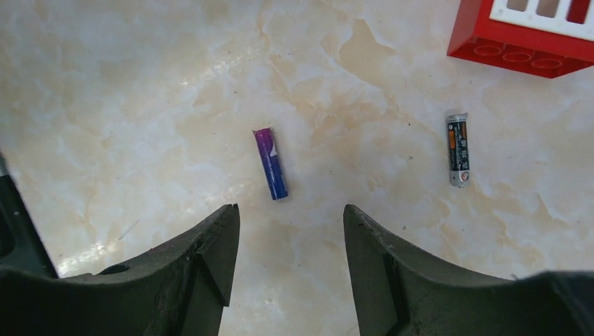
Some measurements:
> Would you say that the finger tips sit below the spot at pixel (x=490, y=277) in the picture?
no
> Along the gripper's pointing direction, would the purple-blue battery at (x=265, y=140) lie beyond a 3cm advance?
yes
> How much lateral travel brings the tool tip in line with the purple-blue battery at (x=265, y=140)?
left 15mm
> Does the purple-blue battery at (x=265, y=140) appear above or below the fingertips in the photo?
above
